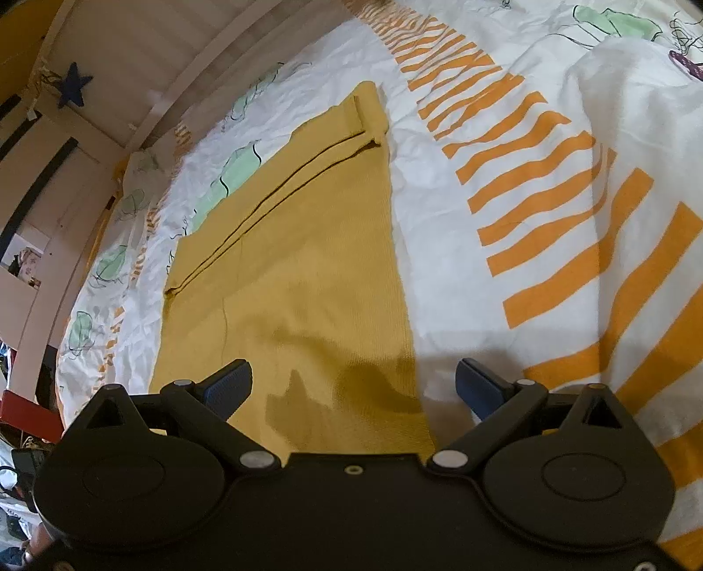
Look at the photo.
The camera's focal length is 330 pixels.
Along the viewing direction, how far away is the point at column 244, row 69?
97.6 cm
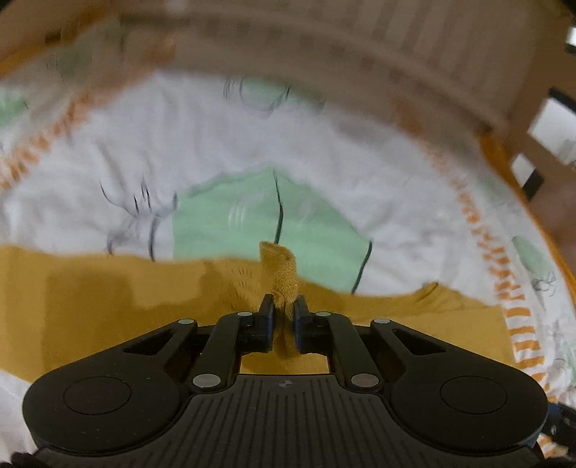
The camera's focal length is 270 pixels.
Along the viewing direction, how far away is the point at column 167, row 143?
38.0 cm
